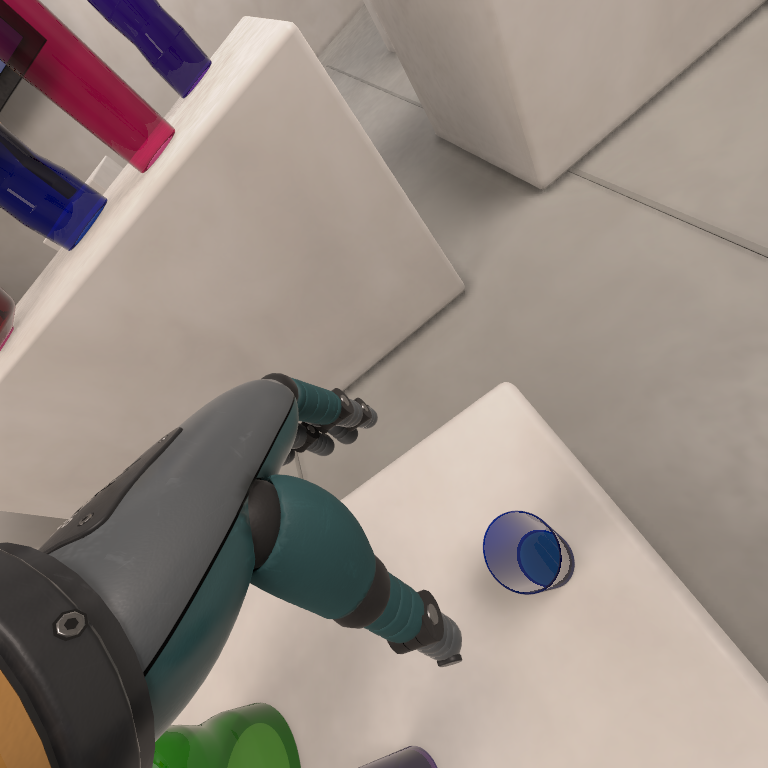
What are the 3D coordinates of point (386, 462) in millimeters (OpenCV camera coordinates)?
(7, 233, 1077)

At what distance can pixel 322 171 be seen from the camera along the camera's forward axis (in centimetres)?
79.7

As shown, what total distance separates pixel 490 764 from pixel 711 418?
697 millimetres

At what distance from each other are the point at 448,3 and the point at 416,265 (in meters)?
0.64

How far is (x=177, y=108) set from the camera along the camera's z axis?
3.632ft

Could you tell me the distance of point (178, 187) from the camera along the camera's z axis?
2.388 feet

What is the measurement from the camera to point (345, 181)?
0.83 metres

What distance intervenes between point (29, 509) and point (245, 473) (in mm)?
1598

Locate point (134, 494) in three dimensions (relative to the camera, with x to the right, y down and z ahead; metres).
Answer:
(-0.054, 0.024, 0.078)

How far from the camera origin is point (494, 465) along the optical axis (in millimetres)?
464

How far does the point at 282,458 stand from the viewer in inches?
4.40

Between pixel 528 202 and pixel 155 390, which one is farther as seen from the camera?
pixel 528 202

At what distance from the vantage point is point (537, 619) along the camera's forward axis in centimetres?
37.2

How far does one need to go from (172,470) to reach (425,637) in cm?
10.3

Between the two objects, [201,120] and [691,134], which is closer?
[201,120]

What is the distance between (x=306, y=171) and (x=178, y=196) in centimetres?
26.7

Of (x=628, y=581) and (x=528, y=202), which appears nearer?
(x=628, y=581)

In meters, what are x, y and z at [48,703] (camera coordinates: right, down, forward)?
(-0.041, 0.039, 0.045)

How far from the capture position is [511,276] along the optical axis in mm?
1106

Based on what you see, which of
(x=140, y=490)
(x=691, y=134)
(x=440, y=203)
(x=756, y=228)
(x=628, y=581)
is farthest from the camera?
(x=440, y=203)

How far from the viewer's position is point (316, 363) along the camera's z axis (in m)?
1.17

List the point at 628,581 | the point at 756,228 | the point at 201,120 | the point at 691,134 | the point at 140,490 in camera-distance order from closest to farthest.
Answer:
1. the point at 140,490
2. the point at 628,581
3. the point at 201,120
4. the point at 756,228
5. the point at 691,134

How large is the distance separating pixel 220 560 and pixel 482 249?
1.30m
